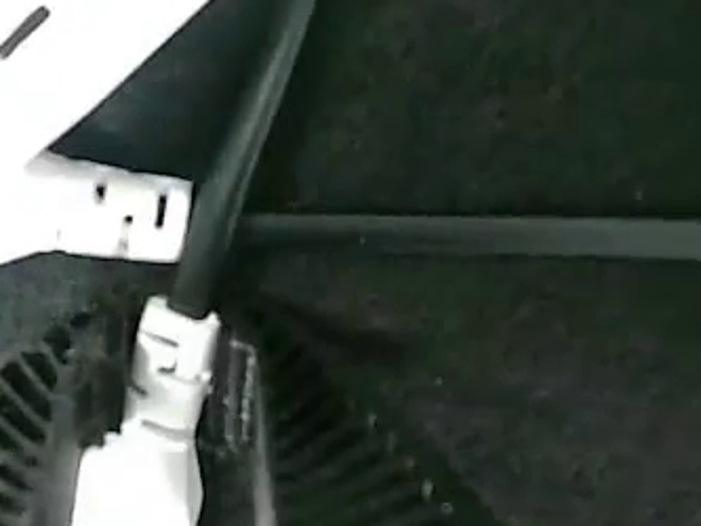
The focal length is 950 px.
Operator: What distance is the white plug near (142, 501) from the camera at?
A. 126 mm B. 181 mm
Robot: A.
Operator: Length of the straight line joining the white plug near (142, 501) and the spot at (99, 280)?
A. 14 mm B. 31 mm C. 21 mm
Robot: B.
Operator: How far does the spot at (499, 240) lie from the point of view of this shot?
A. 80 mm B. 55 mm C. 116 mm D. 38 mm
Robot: C.
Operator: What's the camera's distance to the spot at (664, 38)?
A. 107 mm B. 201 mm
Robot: A.
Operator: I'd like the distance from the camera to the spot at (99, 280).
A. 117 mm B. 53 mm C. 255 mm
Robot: A.
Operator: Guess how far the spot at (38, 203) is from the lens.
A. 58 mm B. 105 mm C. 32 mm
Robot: B.
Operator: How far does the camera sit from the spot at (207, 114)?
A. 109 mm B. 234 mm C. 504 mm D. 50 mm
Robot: A.
